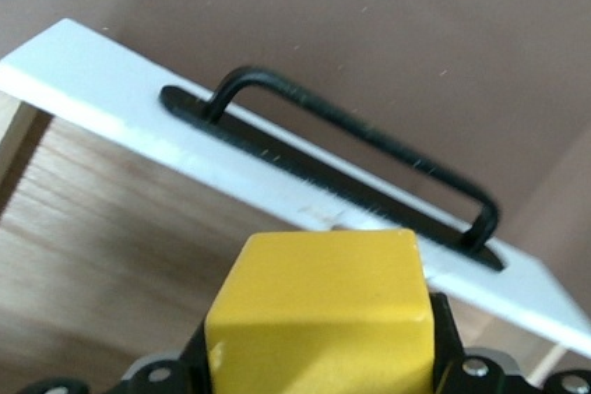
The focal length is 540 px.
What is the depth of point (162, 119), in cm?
21.4
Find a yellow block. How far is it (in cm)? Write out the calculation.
Pixel: (322, 324)
Edge pixels: (207, 342), (432, 342)
Size in pixels = 432 − 207 = 225 px
True size ≈ 5.2 cm
Distance from the camera = focal length × true size / size in pixels = 540 × 5.2 / 225 = 12.5 cm
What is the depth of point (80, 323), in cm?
29.6
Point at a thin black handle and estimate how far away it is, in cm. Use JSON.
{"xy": [249, 76], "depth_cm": 23.3}
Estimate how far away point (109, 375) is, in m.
0.313
